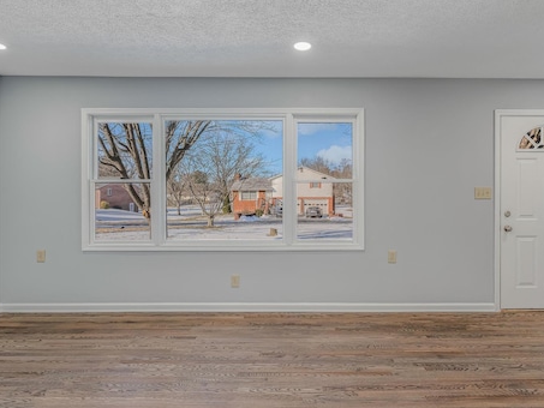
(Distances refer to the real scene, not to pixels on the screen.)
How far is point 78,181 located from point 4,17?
5.42ft

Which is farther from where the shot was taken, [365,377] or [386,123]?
[386,123]

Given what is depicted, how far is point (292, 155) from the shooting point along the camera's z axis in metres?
3.63

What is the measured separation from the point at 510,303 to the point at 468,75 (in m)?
2.38

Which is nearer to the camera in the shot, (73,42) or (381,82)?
(73,42)

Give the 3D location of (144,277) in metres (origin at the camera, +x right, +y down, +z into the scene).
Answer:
(-1.30, 0.76, 3.74)

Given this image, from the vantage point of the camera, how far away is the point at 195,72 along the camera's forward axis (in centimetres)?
345

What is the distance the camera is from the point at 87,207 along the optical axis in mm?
3746

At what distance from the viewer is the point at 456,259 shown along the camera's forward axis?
347 cm

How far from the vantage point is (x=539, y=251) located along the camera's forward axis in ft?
11.2

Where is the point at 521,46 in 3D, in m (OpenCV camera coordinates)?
(2.00, -1.26, 2.58)

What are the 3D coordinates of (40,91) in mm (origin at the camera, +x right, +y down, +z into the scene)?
(-2344, -1150, 3737)

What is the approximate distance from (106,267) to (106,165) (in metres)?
1.07

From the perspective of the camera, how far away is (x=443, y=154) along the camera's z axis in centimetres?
345

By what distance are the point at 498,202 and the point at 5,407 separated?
423cm

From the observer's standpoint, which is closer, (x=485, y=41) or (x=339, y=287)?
(x=485, y=41)

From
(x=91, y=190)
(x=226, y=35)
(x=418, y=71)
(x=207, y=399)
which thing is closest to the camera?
(x=207, y=399)

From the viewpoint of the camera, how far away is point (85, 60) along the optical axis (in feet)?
10.5

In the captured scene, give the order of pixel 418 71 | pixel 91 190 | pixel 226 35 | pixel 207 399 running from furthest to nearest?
pixel 91 190 > pixel 418 71 > pixel 226 35 > pixel 207 399

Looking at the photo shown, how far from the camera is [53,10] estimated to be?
7.64 ft

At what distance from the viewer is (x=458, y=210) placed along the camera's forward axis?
11.3 ft

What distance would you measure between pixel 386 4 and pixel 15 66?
338cm

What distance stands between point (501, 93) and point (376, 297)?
97.5 inches
